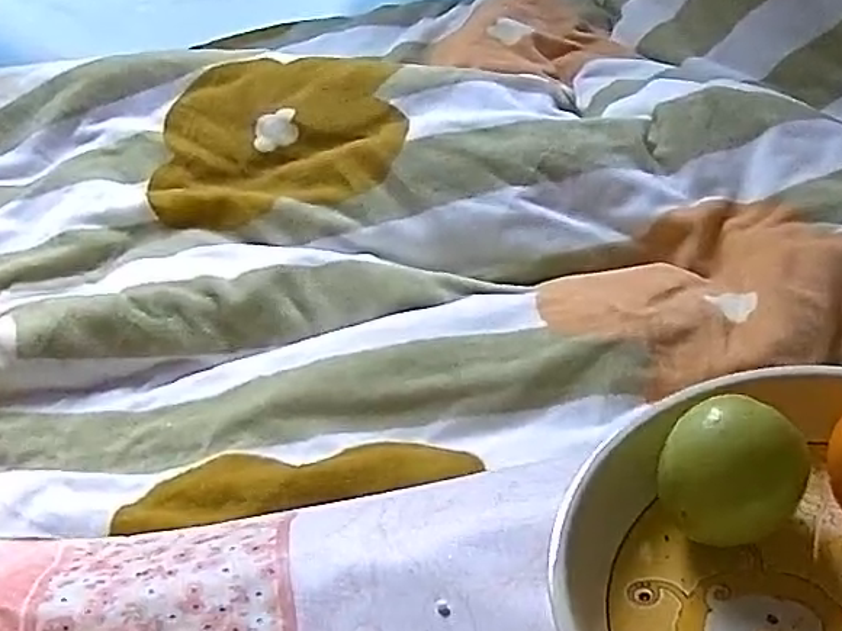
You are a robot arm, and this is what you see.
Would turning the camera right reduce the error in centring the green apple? Yes
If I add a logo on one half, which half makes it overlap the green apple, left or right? Right
